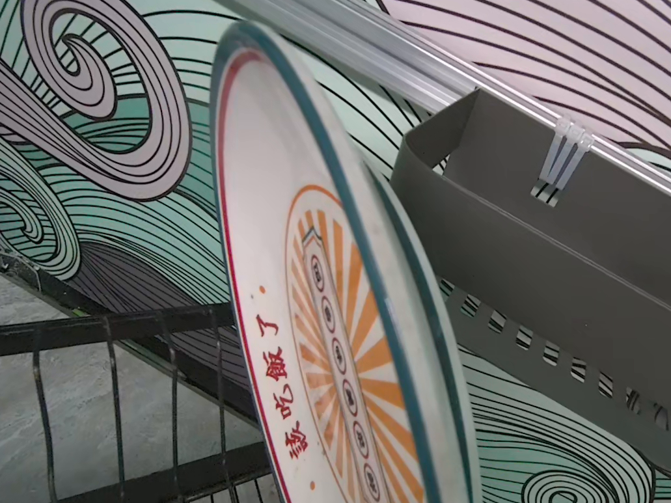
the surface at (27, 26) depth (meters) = 0.47
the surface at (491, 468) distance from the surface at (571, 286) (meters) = 0.36
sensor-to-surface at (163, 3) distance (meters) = 0.39
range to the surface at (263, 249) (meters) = 0.20
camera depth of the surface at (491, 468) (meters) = 0.42
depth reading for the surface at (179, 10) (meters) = 0.38
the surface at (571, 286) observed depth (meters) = 0.14
